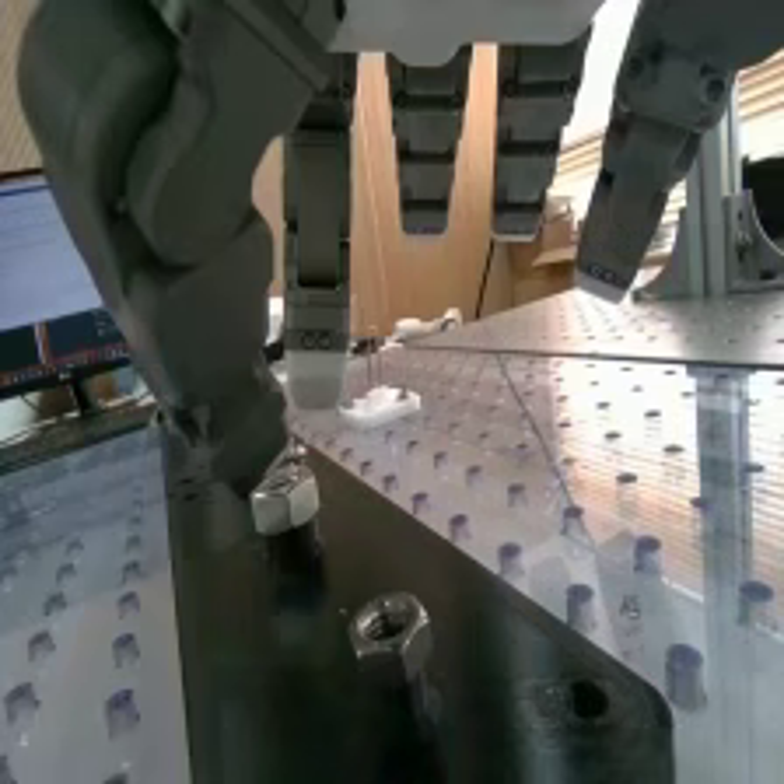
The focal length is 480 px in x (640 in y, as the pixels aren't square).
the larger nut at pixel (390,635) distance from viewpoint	8 centimetres
